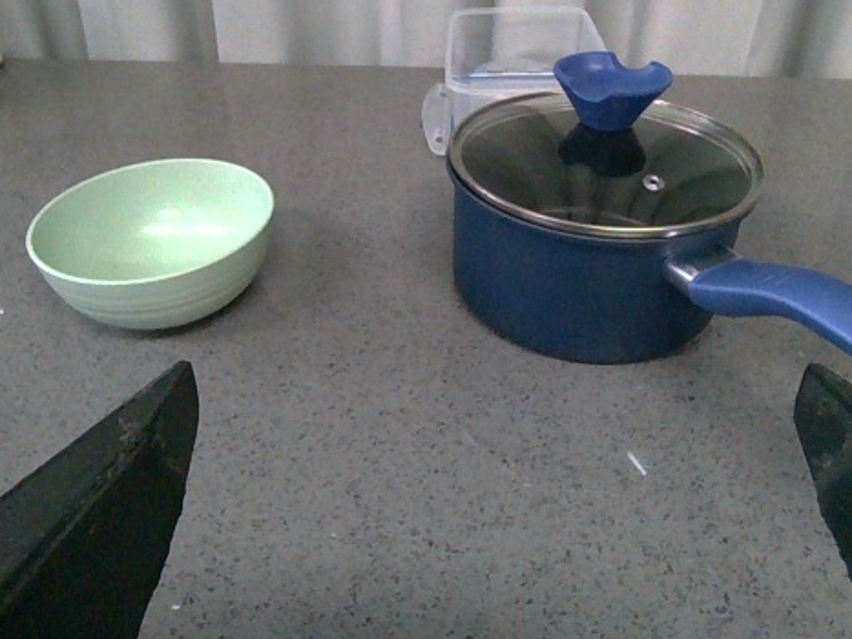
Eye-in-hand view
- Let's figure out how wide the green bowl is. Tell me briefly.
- About 12.6 centimeters.
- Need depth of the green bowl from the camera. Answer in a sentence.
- The green bowl sits about 45.9 centimeters away.
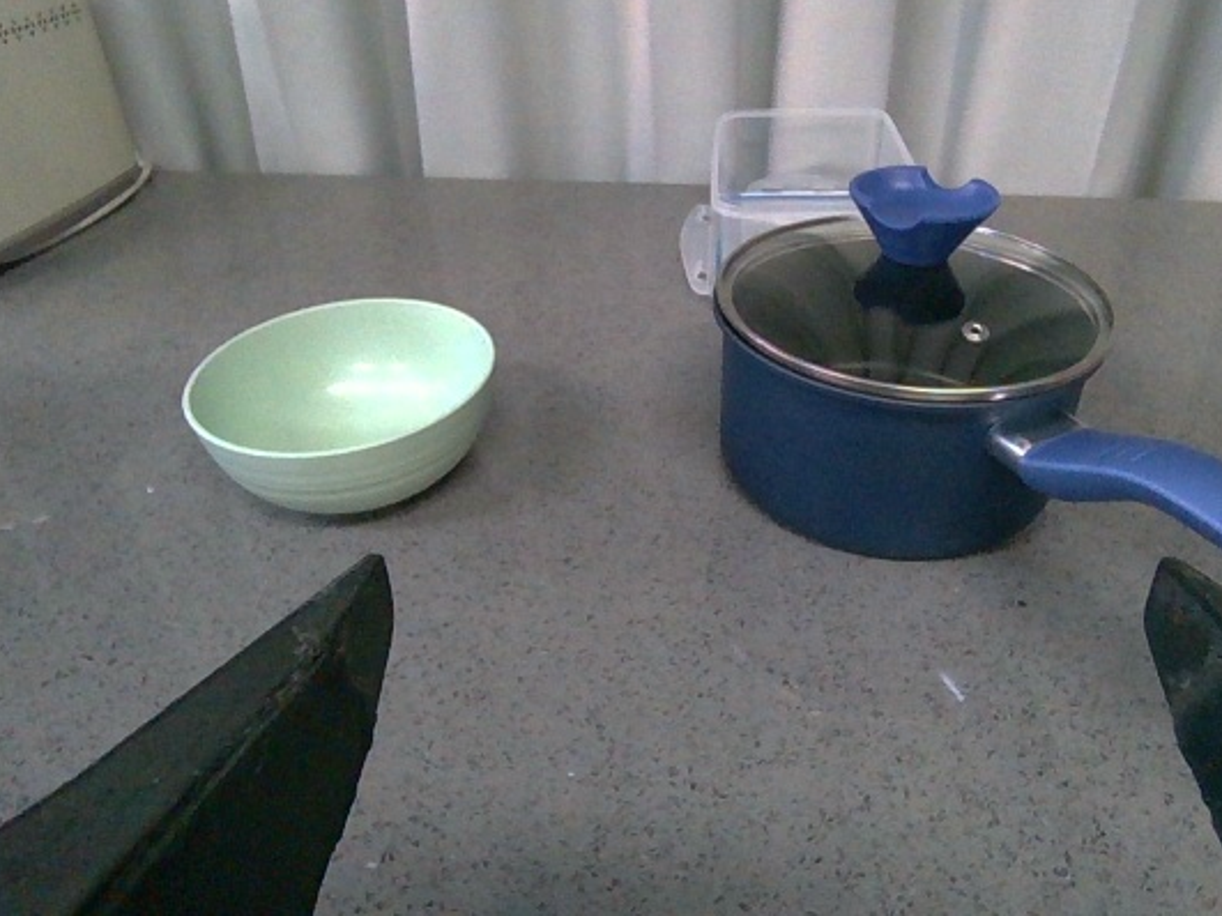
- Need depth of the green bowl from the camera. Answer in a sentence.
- The green bowl sits about 45.8 centimeters away.
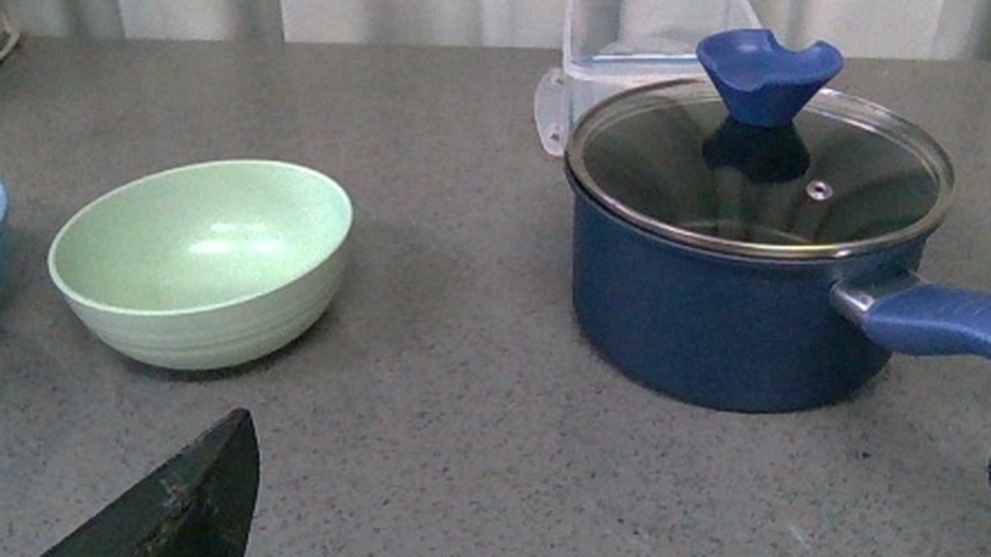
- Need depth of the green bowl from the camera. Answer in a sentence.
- The green bowl sits about 45.7 centimeters away.
